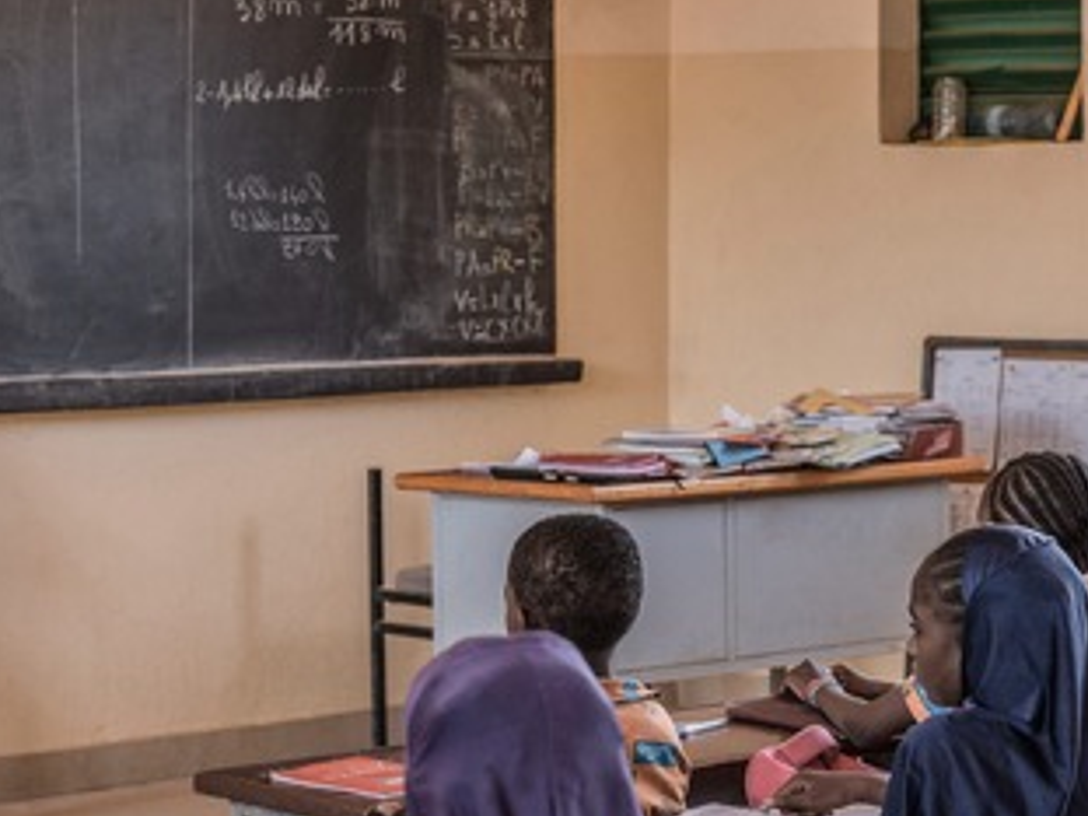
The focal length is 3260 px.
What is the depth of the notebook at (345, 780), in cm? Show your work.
Edge pixels: (269, 777), (404, 777)
Actual span ≈ 18.7 cm
Span in the image = 404 − 269 = 135 px
Distance from the camera = focal length × actual span ÷ span in the image = 3260 × 18.7 ÷ 135 = 451.6 cm
